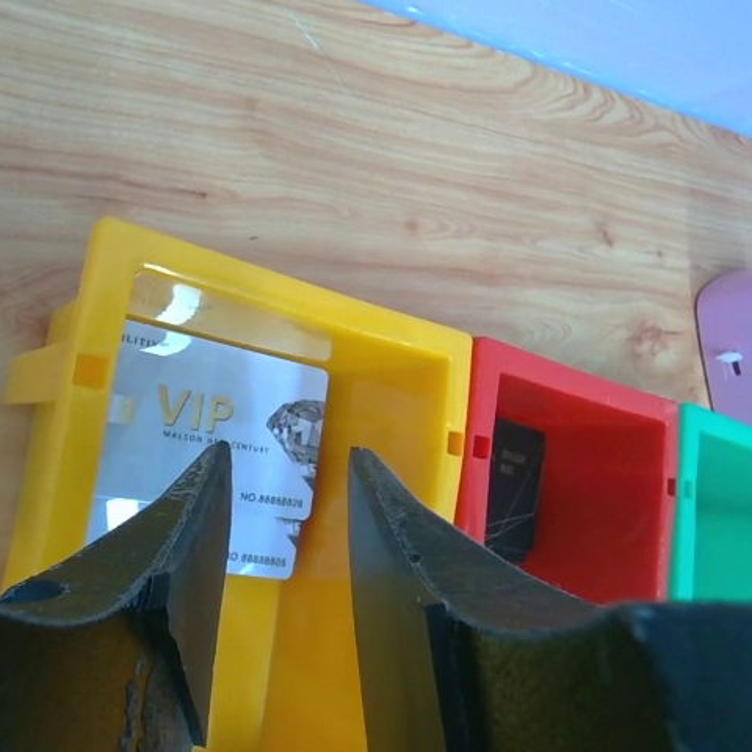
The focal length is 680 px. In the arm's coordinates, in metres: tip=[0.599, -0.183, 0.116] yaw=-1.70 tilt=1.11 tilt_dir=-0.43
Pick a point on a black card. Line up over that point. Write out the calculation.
Black card: at (513, 470)
Where the gripper would land: (140, 465)
Error right in the picture ≈ 0.158 m
Error up in the picture ≈ 0.001 m
Picture right, in the arm's axes = (cos(yaw), sin(yaw)) = (cos(-1.70), sin(-1.70)) = (-0.129, -0.992)
Picture up, in the arm's axes = (-sin(yaw), cos(yaw)) = (0.992, -0.129)
Move = error right · picture right + error up · picture up = 0.158 · (-0.129, -0.992) + 0.001 · (0.992, -0.129) = (-0.019, -0.157) m
Target = tip + move = (0.599, -0.183) + (-0.019, -0.157) = (0.580, -0.340) m
Distance to move = √((-0.019)² + (-0.157)²) = 0.158 m
Lined up before moving (within 0.02 m)? 0.158 ≥ 0.02, so no
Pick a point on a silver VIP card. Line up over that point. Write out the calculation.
Silver VIP card: at (223, 415)
Where the gripper would land: (140, 465)
Error right in the picture ≈ 0.018 m
Error up in the picture ≈ 0.016 m
Picture right, in the arm's axes = (cos(yaw), sin(yaw)) = (cos(-1.70), sin(-1.70)) = (-0.129, -0.992)
Picture up, in the arm's axes = (-sin(yaw), cos(yaw)) = (0.992, -0.129)
Move = error right · picture right + error up · picture up = 0.018 · (-0.129, -0.992) + 0.016 · (0.992, -0.129) = (0.014, -0.020) m
Target = tip + move = (0.599, -0.183) + (0.014, -0.020) = (0.613, -0.203) m
Distance to move = √(0.014² + (-0.020)²) = 0.024 m
Lined up before moving (within 0.02 m)? 0.024 ≥ 0.02, so no
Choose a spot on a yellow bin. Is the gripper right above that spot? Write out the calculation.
Yellow bin: at (389, 376)
Where the gripper would land: (140, 465)
Error right in the picture ≈ 0.065 m
Error up in the picture ≈ 0.031 m
Picture right, in the arm's axes = (cos(yaw), sin(yaw)) = (cos(-1.70), sin(-1.70)) = (-0.129, -0.992)
Picture up, in the arm's axes = (-sin(yaw), cos(yaw)) = (0.992, -0.129)
Move = error right · picture right + error up · picture up = 0.065 · (-0.129, -0.992) + 0.031 · (0.992, -0.129) = (0.022, -0.068) m
Target = tip + move = (0.599, -0.183) + (0.022, -0.068) = (0.621, -0.251) m
Distance to move = √(0.022² + (-0.068)²) = 0.071 m
Lined up (within 0.02 m)? 0.071 ≥ 0.02, so no
